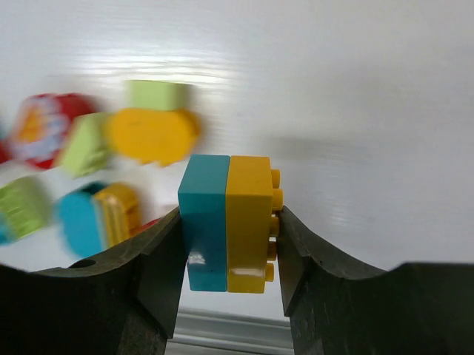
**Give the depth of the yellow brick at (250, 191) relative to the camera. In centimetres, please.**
I'd say 11.6 cm.

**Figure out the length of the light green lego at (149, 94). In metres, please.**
I'd guess 0.042 m.

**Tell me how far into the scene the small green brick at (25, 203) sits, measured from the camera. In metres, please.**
The depth is 0.254 m.

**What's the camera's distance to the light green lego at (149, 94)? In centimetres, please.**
About 20.8 cm from the camera.

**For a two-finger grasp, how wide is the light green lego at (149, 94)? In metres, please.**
Somewhere near 0.020 m.

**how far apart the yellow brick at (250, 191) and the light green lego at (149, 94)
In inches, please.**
It comes to 5.2 in.

